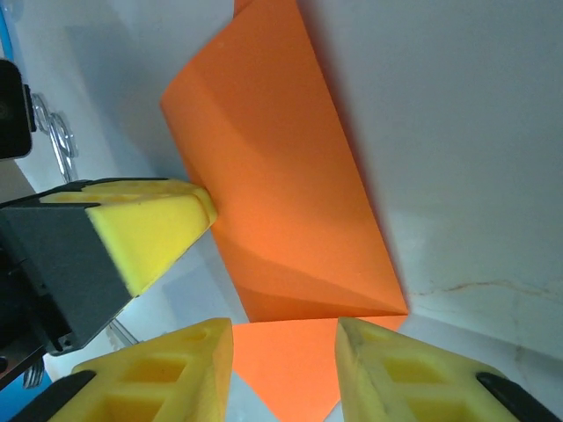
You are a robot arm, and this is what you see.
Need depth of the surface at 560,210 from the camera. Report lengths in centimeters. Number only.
6.6
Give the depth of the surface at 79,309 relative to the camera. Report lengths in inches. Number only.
5.0
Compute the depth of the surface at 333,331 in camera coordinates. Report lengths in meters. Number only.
0.130
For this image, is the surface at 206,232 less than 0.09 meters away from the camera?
no
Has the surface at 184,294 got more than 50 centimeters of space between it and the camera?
no
